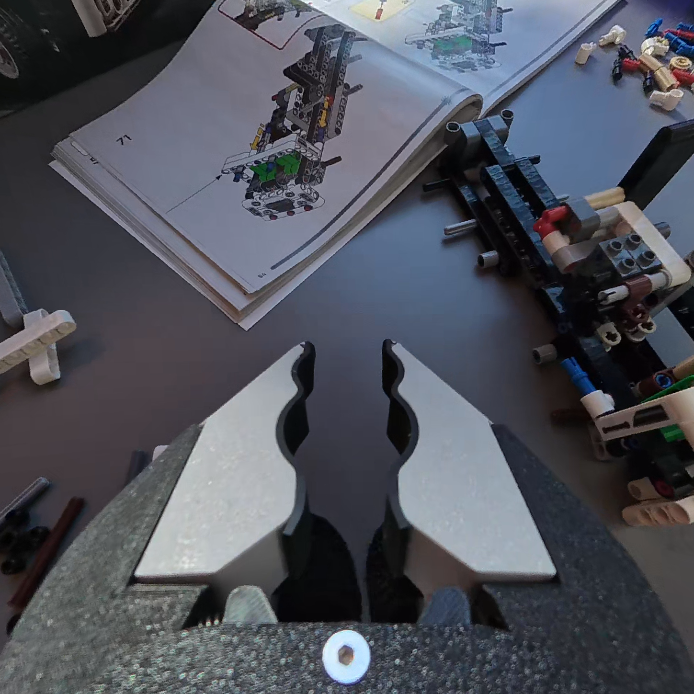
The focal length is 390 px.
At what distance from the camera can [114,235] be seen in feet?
0.717

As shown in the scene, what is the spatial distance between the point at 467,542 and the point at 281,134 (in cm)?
24.0

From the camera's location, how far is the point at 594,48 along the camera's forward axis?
11.00 inches

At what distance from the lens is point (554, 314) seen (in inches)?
6.04

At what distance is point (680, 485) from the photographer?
0.385 ft

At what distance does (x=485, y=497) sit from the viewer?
0.073 meters

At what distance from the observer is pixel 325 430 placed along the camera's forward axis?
0.162 meters

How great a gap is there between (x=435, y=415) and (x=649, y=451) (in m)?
0.083

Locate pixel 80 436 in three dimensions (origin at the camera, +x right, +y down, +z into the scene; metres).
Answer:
(-0.114, 0.040, 0.164)

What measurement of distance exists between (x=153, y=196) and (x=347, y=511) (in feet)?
0.660

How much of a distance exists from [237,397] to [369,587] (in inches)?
3.47

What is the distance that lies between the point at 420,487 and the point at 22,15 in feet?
1.124

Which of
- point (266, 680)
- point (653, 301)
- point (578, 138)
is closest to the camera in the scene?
point (266, 680)

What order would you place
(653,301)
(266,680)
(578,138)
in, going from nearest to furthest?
(266,680)
(653,301)
(578,138)

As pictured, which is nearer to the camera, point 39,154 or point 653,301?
point 653,301

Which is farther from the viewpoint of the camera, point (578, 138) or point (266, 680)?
point (578, 138)

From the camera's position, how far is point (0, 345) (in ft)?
0.563

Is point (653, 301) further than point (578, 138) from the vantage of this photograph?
No

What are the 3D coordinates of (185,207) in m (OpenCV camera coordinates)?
(-0.089, -0.074, 0.224)

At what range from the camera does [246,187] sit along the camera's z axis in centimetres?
22.7

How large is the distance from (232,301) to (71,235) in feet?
0.343

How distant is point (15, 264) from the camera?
0.211m

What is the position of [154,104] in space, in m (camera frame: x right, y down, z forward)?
(-0.120, -0.149, 0.264)
